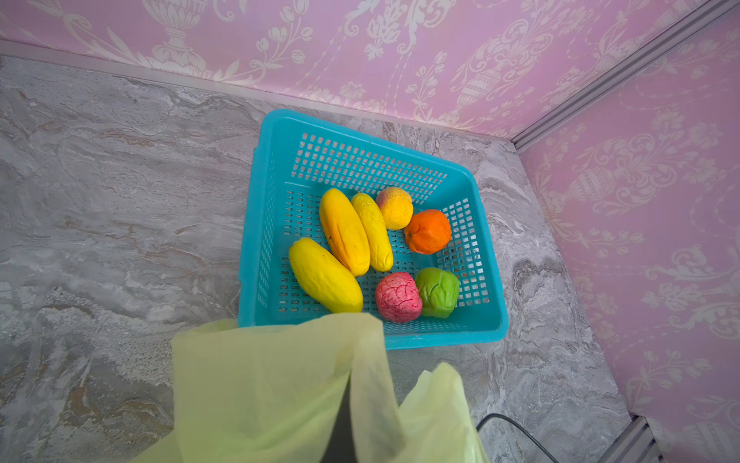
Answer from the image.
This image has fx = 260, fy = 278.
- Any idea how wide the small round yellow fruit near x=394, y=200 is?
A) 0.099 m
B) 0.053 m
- B) 0.053 m
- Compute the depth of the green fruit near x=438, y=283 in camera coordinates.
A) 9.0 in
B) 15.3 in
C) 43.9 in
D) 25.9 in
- B) 15.3 in
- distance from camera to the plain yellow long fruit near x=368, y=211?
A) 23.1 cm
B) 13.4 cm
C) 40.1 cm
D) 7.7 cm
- C) 40.1 cm
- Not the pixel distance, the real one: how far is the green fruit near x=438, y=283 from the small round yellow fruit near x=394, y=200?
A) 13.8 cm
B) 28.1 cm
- A) 13.8 cm
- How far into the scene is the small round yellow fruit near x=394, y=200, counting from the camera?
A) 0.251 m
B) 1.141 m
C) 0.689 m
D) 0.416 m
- D) 0.416 m
